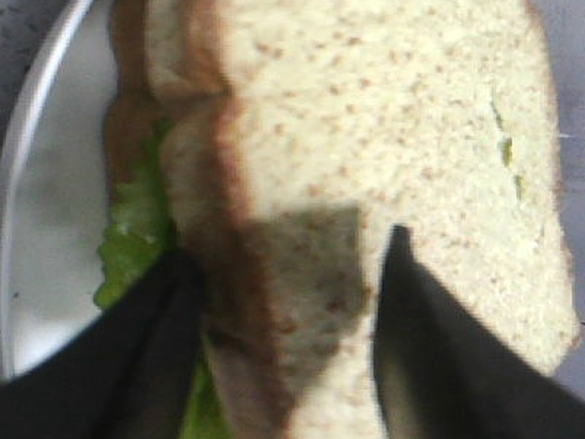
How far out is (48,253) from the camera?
0.146m

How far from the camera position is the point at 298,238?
12.2 cm

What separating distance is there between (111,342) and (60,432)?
0.066 feet

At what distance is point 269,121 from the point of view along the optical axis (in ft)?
0.381

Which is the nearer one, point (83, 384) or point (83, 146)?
point (83, 384)

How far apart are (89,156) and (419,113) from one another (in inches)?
2.71

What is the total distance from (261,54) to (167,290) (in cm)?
4.0

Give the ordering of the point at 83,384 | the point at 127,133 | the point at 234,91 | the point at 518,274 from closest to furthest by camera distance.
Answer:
the point at 83,384, the point at 234,91, the point at 127,133, the point at 518,274

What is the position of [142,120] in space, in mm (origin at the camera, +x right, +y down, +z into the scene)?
(-30, -20, 142)

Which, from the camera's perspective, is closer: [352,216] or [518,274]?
[352,216]

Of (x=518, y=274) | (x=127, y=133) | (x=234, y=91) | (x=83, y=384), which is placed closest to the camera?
(x=83, y=384)

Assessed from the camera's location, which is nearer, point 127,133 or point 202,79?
point 202,79

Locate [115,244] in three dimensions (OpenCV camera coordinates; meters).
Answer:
(-0.034, 0.005, 0.142)

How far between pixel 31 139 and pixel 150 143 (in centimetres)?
2.2

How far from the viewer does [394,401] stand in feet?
0.367

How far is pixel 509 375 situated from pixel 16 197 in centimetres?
9.5

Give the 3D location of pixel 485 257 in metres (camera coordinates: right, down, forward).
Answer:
(0.044, 0.009, 0.166)

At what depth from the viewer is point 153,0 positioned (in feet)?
0.387

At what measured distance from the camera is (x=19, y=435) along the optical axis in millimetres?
69

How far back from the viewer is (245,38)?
0.112m

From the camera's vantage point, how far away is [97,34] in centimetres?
14.4

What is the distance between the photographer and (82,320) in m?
0.157

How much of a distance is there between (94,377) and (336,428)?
0.204 ft
